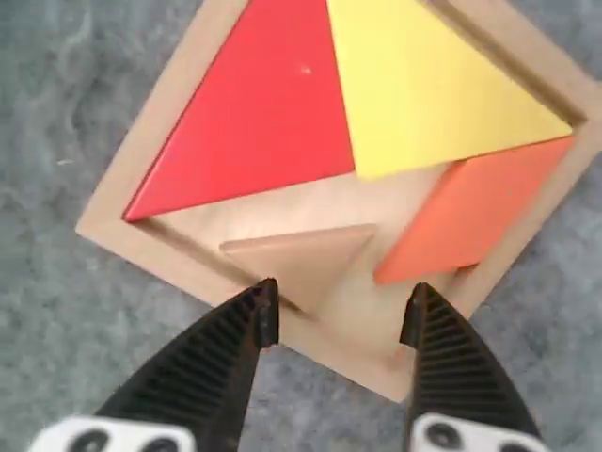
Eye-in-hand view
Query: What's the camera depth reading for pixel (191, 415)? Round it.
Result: 0.08m
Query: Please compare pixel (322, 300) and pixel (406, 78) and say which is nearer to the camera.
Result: Pixel (406, 78)
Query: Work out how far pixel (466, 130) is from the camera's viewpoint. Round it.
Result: 0.13m
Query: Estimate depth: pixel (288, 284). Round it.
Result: 0.14m
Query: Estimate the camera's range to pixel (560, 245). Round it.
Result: 0.15m
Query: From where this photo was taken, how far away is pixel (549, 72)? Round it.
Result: 0.13m
